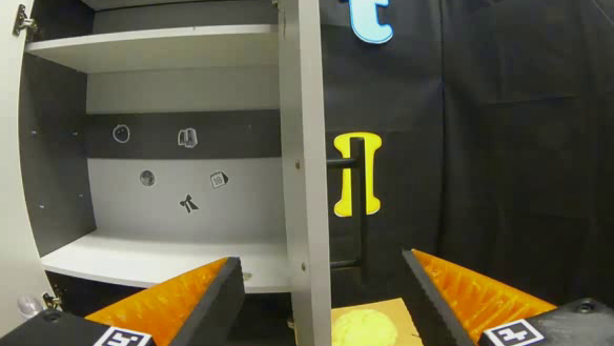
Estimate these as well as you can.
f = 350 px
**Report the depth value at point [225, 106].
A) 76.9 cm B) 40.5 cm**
A) 76.9 cm

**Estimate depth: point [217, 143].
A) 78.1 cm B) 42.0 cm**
A) 78.1 cm

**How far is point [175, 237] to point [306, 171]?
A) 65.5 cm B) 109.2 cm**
A) 65.5 cm

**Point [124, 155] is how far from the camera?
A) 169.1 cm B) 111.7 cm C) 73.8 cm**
C) 73.8 cm

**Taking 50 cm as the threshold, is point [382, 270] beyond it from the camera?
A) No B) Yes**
B) Yes

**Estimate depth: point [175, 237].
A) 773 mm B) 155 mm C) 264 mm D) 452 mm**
A) 773 mm

